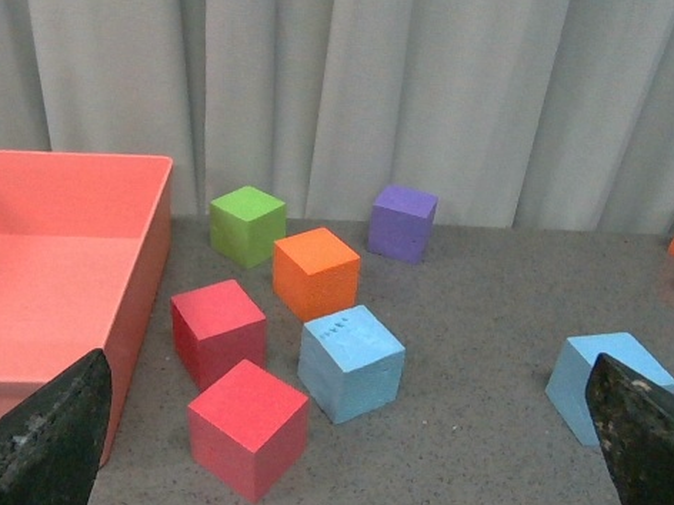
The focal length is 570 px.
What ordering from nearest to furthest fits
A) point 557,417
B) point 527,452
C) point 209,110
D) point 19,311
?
point 527,452
point 557,417
point 19,311
point 209,110

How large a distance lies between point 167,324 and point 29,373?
0.13 m

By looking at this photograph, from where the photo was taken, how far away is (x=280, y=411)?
14.86 inches

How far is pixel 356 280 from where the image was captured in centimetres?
55.9

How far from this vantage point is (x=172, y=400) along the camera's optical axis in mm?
449

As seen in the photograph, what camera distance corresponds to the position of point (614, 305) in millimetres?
633

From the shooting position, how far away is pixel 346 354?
433 mm

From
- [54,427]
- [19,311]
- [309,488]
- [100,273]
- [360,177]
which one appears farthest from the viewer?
[360,177]

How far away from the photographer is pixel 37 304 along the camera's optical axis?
0.53 metres

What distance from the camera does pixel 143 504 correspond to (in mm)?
368

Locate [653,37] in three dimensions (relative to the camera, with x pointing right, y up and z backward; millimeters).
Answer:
(332, 226, -631)

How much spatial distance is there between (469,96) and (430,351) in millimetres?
303

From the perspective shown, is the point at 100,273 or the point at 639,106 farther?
the point at 639,106

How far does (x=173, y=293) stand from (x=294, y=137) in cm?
24.9

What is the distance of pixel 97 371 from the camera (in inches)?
3.54

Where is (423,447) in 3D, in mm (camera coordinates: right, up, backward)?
(66, -150, -441)

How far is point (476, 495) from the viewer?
1.343 ft

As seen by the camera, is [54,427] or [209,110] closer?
[54,427]

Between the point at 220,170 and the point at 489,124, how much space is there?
1.044ft

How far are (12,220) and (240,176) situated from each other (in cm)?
26.7

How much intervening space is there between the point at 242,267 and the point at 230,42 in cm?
24.0

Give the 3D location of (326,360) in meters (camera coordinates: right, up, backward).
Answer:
(-0.009, -0.083, -0.438)

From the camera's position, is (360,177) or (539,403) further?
(360,177)
